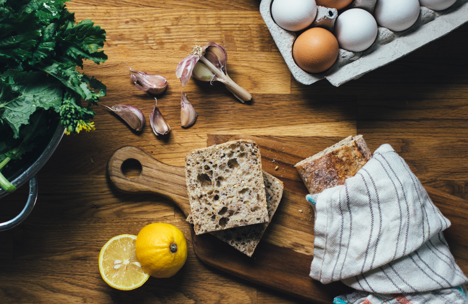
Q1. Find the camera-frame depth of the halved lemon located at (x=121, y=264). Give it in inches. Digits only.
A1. 15.8

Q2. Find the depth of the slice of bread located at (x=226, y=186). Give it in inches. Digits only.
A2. 15.5

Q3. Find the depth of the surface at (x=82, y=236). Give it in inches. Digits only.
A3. 16.6

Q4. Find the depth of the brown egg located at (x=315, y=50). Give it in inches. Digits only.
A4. 15.1

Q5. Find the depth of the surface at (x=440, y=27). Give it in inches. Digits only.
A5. 15.9

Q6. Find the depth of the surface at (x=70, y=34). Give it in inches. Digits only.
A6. 13.4

